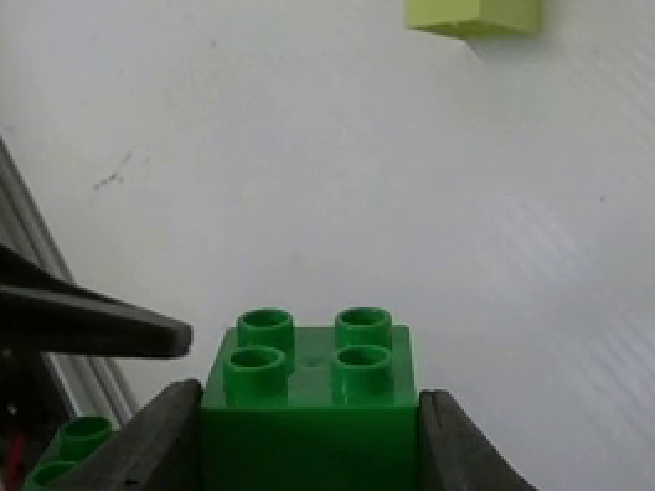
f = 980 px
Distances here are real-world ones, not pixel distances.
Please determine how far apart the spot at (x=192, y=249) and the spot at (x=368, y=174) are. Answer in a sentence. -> The distance is about 121 millimetres.
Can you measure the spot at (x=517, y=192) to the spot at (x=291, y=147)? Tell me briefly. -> Somewhere around 117 millimetres.
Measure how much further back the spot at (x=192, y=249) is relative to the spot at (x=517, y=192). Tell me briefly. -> 137 millimetres.
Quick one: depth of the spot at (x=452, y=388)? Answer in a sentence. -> The camera is 348 millimetres from the spot at (x=452, y=388).
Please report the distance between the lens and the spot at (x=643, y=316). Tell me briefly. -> Close to 293 millimetres.
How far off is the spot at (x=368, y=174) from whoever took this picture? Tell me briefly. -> Approximately 377 millimetres.
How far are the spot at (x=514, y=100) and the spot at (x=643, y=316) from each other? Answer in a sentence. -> The distance is about 84 millimetres.
